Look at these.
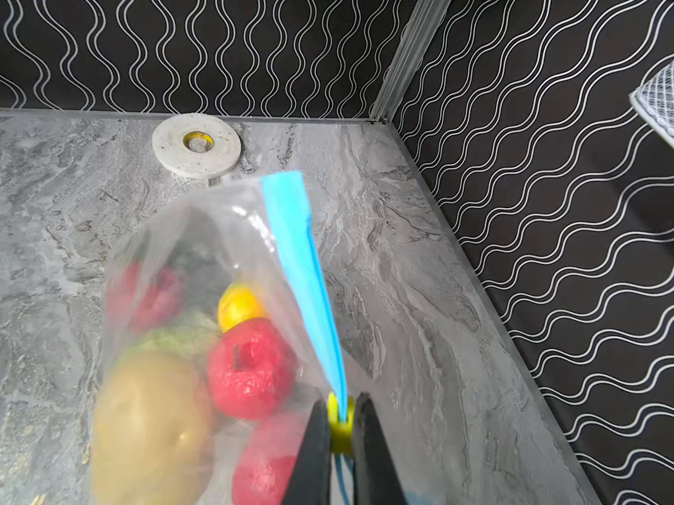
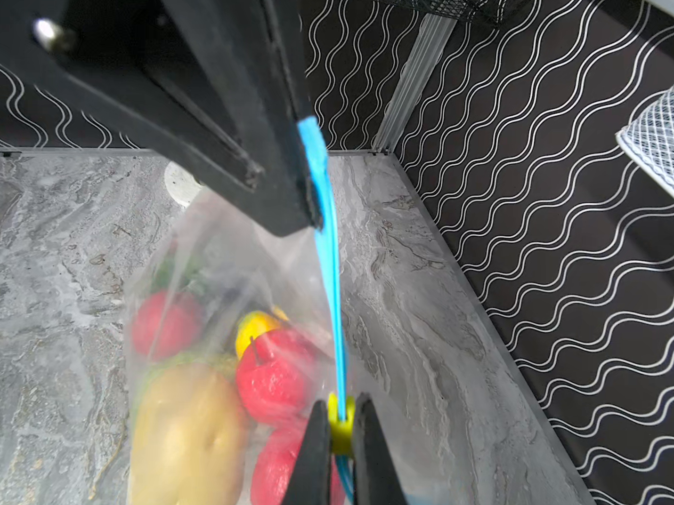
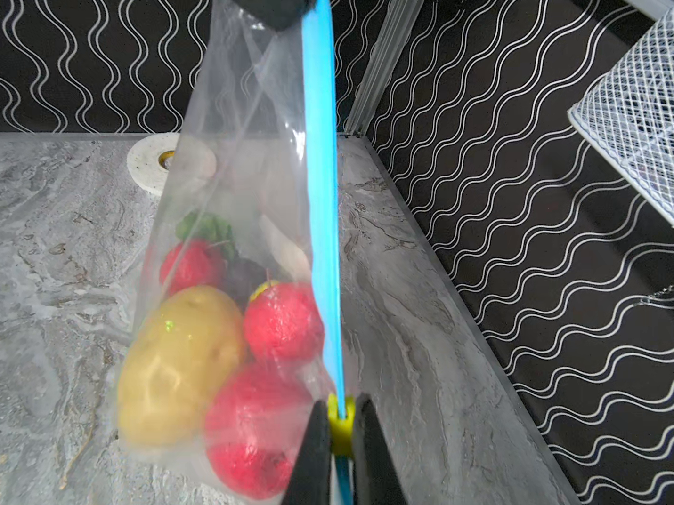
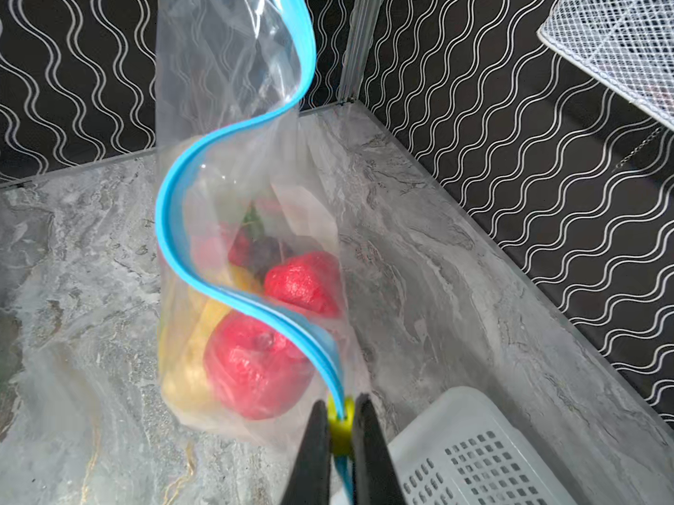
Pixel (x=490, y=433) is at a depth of 32.2 centimeters.
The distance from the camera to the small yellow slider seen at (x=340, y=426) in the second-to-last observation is 7.3 centimeters.
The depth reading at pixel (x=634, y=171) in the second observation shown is 35.5 centimeters.
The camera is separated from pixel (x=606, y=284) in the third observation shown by 38.1 centimeters.
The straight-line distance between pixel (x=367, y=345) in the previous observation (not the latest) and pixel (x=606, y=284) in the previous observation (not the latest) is 30.1 centimeters.
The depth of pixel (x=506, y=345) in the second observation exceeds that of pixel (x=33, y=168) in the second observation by 9.7 centimeters.
